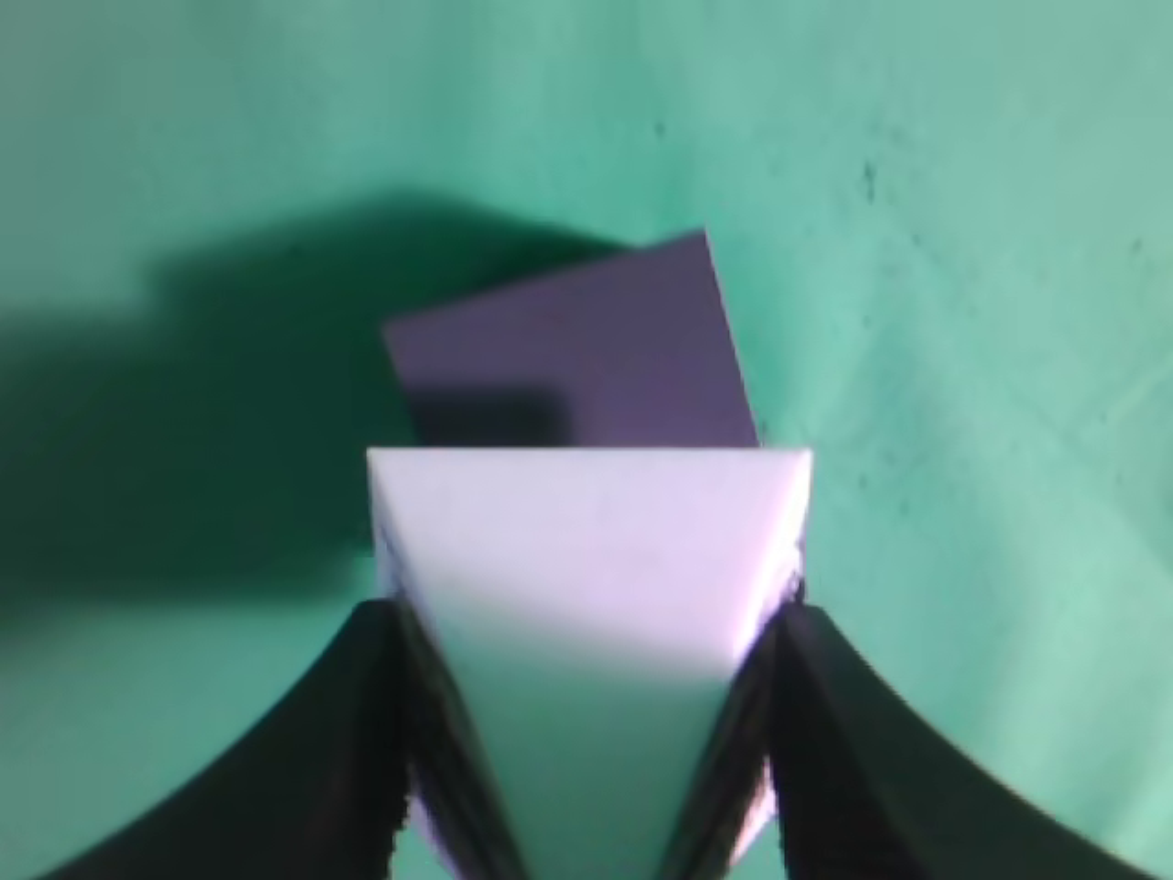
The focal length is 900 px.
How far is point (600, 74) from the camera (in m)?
0.202
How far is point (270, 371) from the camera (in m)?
0.206
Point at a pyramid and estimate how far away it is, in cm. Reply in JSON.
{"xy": [587, 543], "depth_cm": 11.1}
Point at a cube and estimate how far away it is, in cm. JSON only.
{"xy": [587, 360], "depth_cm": 15.2}
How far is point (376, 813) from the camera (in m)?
0.096
